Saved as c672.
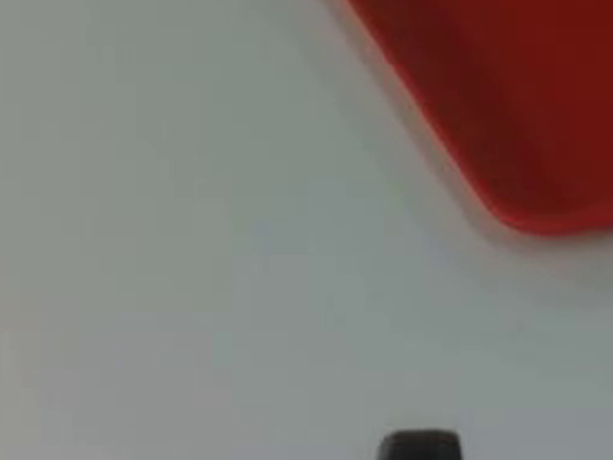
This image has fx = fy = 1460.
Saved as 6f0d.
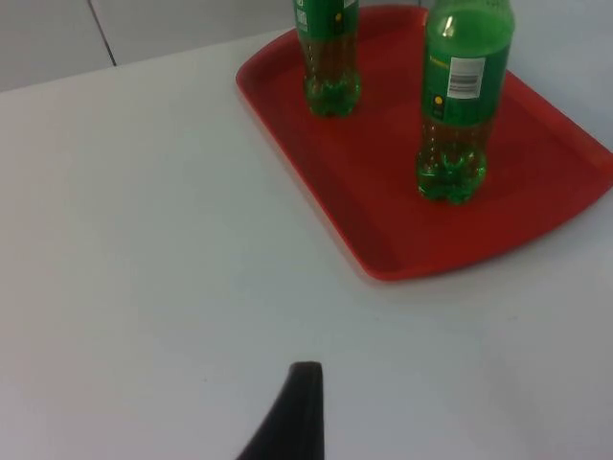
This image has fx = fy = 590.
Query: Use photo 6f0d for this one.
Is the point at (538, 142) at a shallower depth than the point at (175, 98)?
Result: Yes
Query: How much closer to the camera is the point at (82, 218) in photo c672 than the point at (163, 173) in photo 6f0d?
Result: 3.4 in
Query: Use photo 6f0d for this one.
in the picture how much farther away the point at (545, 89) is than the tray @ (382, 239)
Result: ~4.7 in
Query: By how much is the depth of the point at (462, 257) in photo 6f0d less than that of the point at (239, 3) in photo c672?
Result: 3.4 in
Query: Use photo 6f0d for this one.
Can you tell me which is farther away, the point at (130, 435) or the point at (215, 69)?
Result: The point at (215, 69)
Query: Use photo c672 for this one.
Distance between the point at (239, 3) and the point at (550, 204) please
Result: ~6.1 in
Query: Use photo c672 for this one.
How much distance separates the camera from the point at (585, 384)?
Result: ~17.8 in
